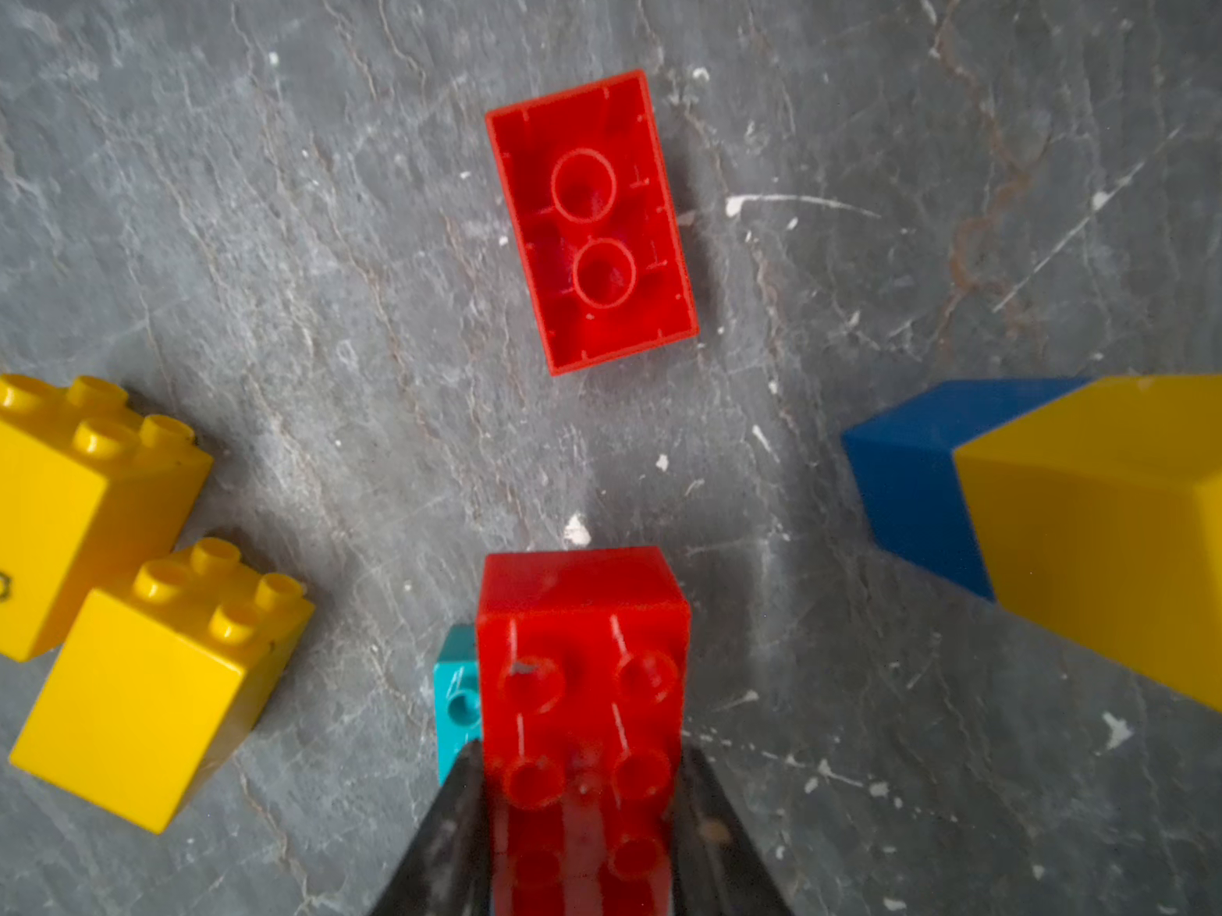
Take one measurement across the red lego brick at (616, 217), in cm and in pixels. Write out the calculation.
True size ≈ 3.2 cm
Endpoints: (517, 243), (672, 203)
Apparent size = √((672 - 517)² + (243 - 203)²) = 160 px
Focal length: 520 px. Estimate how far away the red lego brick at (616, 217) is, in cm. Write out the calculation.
Depth = focal length · true size / apparent size = 520 · 3.2 / 160 = 10.4 cm
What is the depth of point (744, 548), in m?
0.138
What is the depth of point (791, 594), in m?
0.141
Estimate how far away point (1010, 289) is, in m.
0.133
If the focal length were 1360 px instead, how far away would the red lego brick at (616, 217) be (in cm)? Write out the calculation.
Depth = focal length · true size / apparent size = 1360 · 3.2 / 160 = 27.2 cm
